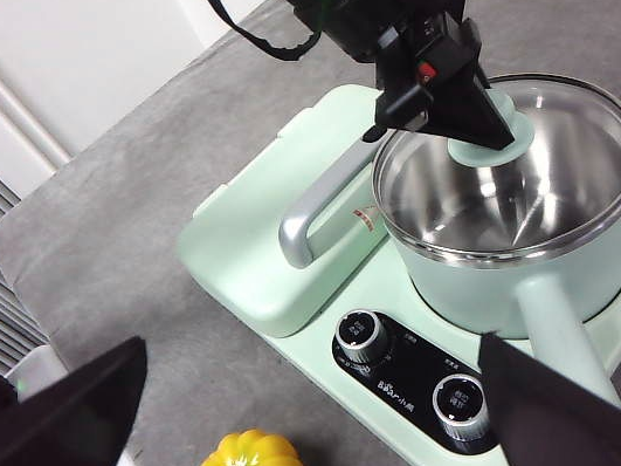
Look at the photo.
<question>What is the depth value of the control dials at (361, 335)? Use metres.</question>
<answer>0.366 m</answer>
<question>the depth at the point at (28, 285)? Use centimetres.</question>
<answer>69.1 cm</answer>
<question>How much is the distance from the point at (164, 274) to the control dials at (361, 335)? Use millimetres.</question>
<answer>313 mm</answer>
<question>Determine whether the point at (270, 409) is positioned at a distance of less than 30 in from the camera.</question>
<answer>yes</answer>
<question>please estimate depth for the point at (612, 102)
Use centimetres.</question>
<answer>31.7 cm</answer>
